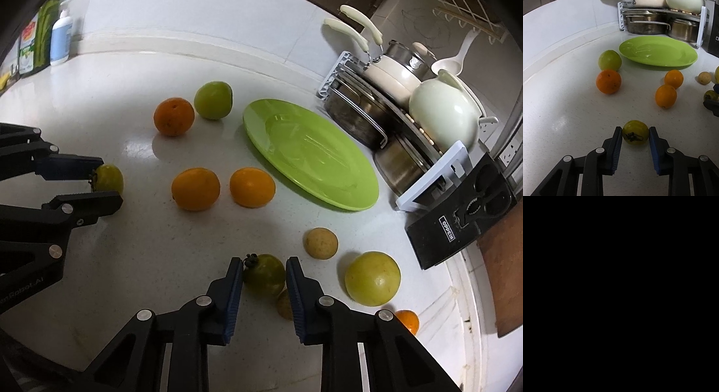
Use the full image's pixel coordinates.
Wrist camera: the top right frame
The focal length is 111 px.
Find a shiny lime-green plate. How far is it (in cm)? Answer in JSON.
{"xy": [658, 54], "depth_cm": 27.5}
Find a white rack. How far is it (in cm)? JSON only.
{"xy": [701, 28], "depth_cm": 25.5}
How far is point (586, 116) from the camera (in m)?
0.156
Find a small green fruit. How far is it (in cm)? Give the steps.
Pixel: (635, 132)
Endpoints: (634, 145), (636, 120)
Apparent size = √((636 - 634)² + (145 - 120)²) = 25 px
True size ≈ 2.6 cm
Depth = focal length · true size / apparent size = 111 · 2.6 / 25 = 11.5 cm
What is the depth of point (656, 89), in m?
0.190
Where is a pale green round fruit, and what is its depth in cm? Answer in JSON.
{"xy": [610, 60], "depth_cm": 19.6}
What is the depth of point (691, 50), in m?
0.271
